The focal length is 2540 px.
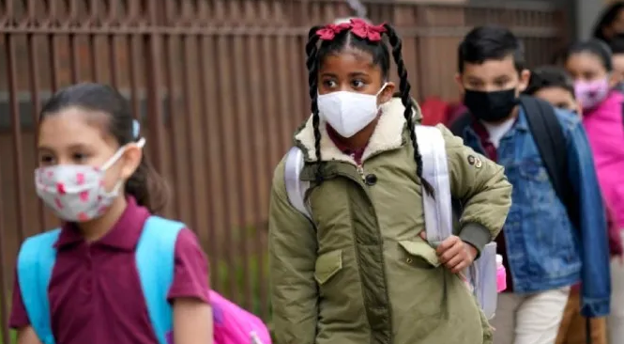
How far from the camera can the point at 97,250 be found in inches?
252

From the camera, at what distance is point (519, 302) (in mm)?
10554

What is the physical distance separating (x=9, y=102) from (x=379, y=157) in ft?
13.5

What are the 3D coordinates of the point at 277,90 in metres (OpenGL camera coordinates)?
(-0.21, 0.50, -15.66)

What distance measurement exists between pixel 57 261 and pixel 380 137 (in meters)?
1.77

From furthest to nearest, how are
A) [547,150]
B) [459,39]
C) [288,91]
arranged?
1. [459,39]
2. [288,91]
3. [547,150]

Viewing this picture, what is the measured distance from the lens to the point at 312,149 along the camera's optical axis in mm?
8039

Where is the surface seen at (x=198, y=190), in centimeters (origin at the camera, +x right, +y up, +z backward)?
(-65, -11, -1460)

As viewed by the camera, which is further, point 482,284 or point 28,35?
point 28,35

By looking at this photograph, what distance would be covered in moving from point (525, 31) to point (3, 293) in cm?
1068

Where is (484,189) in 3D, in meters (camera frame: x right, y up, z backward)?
(0.55, -0.06, -8.15)

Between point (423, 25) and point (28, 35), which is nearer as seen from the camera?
point (28, 35)

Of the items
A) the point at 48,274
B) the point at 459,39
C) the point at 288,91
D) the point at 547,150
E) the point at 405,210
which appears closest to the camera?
the point at 48,274

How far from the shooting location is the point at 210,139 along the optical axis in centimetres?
1453

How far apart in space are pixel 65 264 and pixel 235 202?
880 centimetres

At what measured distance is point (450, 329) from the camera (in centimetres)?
799

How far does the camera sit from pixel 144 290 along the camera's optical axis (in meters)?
6.27

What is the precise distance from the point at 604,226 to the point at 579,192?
0.24 m

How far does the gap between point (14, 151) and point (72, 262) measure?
17.3 feet

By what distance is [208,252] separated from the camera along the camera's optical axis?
1472 centimetres

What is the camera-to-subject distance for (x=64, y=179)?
20.6 feet

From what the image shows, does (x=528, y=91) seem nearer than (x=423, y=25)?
Yes

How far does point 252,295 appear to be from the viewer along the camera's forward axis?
15.6 m
